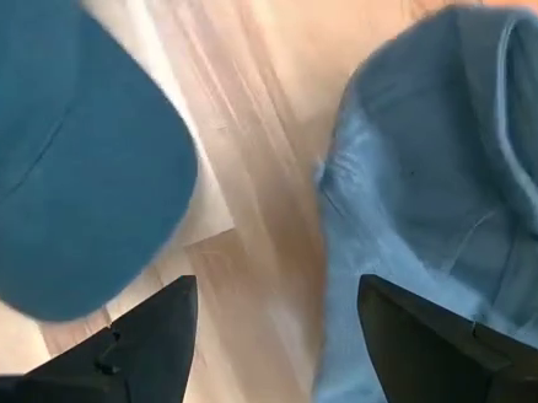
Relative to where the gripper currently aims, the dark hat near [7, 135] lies 0.116 meters left and 0.030 meters up.
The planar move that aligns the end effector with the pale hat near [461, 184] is 0.087 meters right and 0.008 meters up.
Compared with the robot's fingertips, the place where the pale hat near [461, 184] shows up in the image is higher.
